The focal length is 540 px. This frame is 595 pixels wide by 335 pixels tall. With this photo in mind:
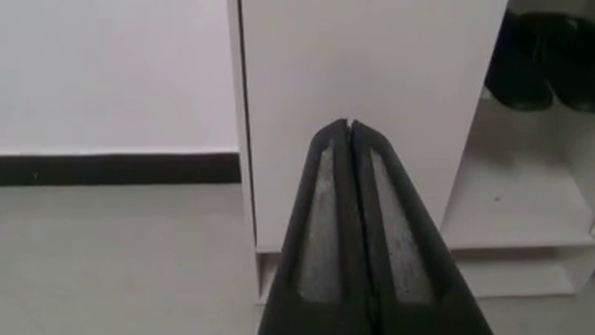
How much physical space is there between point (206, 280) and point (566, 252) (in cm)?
54.4

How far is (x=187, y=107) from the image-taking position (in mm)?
832

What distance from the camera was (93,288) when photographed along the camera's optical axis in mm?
796

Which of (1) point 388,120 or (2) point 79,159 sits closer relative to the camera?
(1) point 388,120

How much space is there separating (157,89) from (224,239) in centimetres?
25.7

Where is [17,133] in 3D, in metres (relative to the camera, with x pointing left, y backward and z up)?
(0.447, -0.856, 0.055)

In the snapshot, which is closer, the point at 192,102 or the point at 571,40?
the point at 571,40

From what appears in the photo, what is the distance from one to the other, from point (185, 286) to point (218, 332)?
90 millimetres

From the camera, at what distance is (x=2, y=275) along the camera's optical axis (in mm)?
812

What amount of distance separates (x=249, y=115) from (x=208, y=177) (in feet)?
1.389

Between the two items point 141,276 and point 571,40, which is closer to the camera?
point 571,40

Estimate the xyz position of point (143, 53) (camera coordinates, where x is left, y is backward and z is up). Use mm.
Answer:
(220, -764, 163)

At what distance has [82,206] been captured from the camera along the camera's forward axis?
897mm

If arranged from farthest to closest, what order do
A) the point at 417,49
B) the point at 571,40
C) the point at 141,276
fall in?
the point at 141,276, the point at 571,40, the point at 417,49

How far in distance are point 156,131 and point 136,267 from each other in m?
0.215

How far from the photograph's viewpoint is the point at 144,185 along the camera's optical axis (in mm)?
927

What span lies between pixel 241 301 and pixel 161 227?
19.0 centimetres

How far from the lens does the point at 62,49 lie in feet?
2.488

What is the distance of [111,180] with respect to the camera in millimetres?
915

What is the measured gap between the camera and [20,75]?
78.3cm

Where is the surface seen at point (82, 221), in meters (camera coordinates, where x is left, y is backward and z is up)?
(0.351, -0.876, -0.088)

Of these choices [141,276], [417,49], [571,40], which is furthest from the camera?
[141,276]

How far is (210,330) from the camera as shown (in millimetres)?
753
